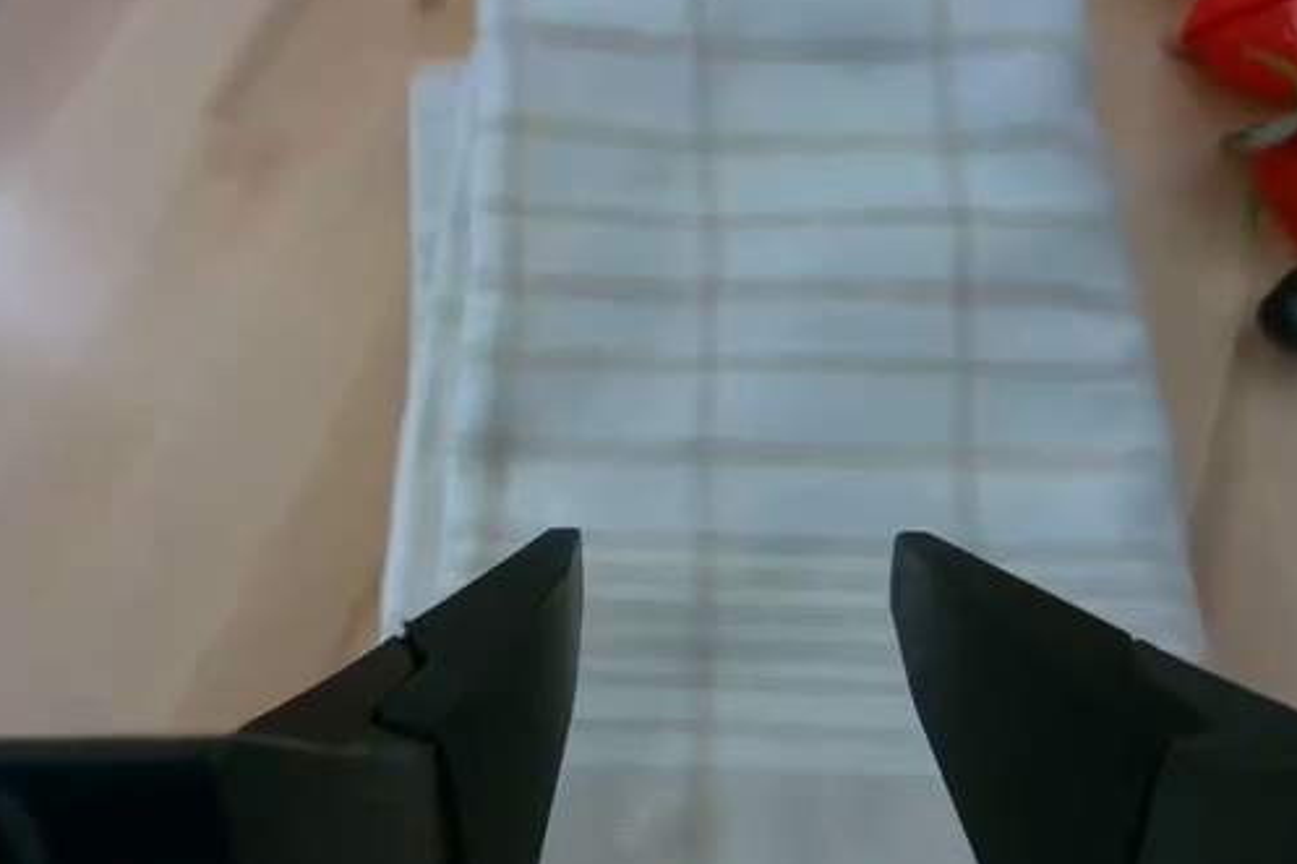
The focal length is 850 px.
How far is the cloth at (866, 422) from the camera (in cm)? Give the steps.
Real size ~ 18.0 cm
Opposite edges: (408, 422), (1162, 422)
Apparent size = 1162 - 408 = 754 px
Distance from the camera = focal length * real size / apparent size = 850 * 18.0 / 754 = 20.3 cm
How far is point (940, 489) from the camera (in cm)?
19.7
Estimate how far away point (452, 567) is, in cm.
19.4
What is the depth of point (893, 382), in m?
0.20
